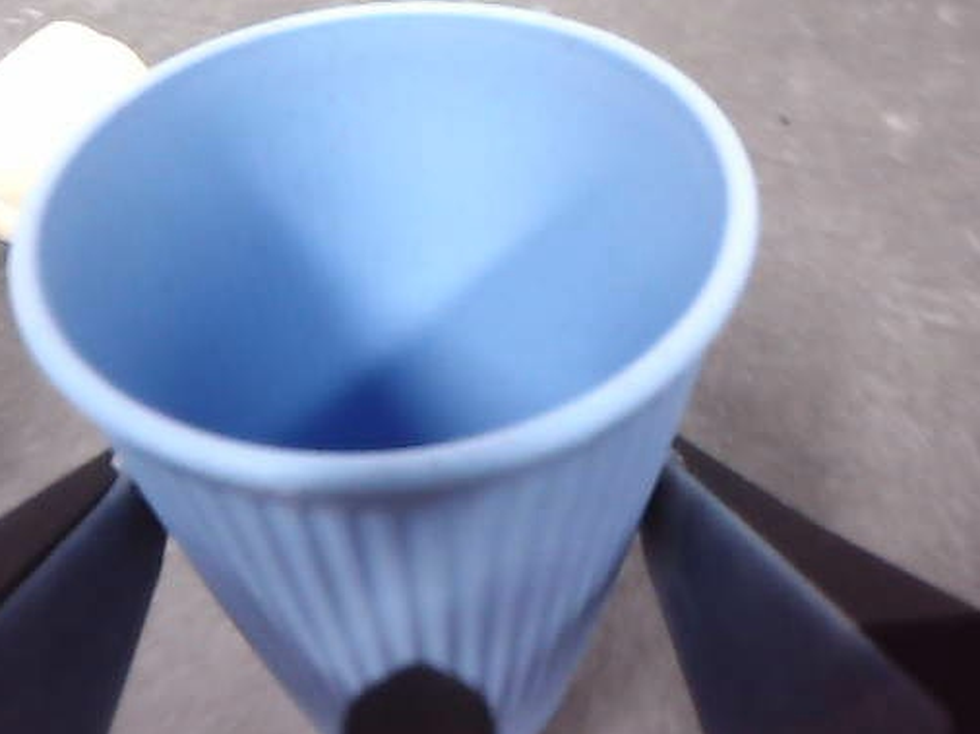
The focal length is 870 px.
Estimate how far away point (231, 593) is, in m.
0.091
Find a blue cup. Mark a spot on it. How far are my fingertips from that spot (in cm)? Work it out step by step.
Where the fingertips would meet: pixel (405, 442), depth ≈ 13.4 cm
Blue cup: pixel (380, 285), depth ≈ 13.8 cm
Forward = object depth − fingertip depth = 13.8 − 13.4 = 0.4 cm
Right of the fingertips ≈ -0.4 cm
Down from the fingertips ≈ -2.4 cm
Straight-line distance = √(forward² + right² + down²) = √(0.4² + (-0.4)² + (-2.4)²) = 2.5 cm
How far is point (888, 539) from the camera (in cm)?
21.0
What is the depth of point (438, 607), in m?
0.080
